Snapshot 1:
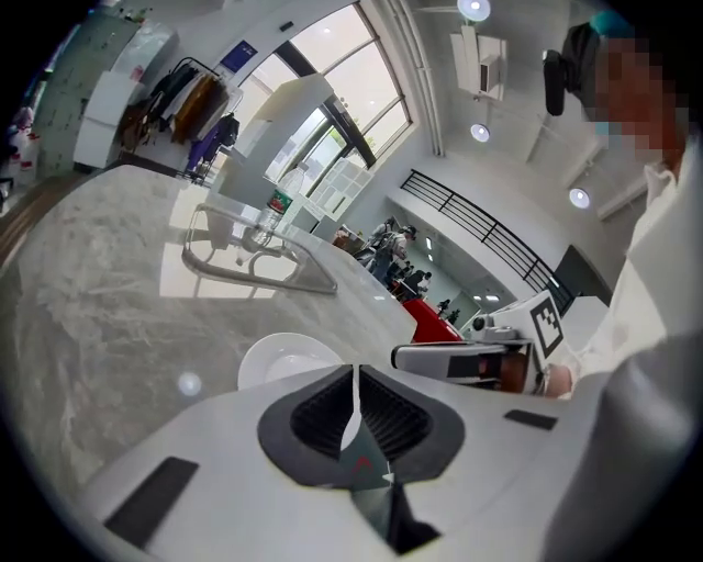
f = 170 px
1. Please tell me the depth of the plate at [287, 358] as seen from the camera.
~0.18 m.
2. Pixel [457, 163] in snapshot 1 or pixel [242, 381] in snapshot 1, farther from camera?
Pixel [457, 163] in snapshot 1.
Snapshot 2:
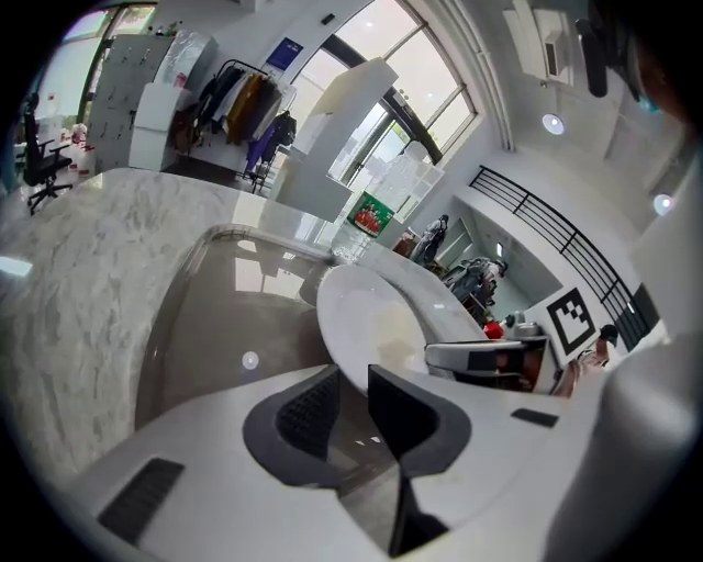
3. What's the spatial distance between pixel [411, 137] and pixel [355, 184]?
~1.60 m.
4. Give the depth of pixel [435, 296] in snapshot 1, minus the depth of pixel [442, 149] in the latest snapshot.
3.49 m.
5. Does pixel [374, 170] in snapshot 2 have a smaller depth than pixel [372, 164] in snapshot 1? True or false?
True.
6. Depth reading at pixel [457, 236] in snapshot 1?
~3.90 m.
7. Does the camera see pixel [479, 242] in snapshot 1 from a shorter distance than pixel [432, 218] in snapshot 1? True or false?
True.
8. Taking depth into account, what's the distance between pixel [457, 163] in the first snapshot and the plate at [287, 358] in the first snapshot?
~6.42 m.
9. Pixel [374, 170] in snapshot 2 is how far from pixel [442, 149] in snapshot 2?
~2.02 m.
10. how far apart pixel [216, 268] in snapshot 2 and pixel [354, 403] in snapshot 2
~0.17 m.
